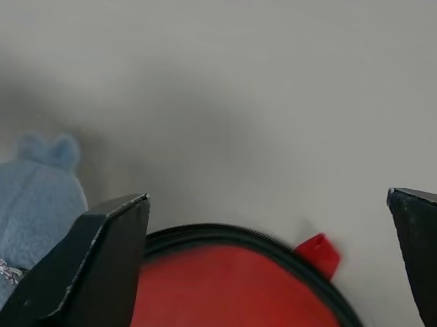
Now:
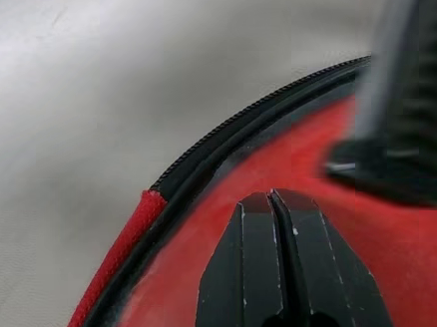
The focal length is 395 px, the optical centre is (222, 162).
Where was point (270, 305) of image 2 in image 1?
on the gripper
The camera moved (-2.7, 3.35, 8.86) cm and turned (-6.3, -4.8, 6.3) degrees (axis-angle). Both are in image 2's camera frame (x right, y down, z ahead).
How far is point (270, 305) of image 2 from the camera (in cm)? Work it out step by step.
In image 1: it moves with the camera, so can't triangulate
Depth by eye: about 6.2 cm
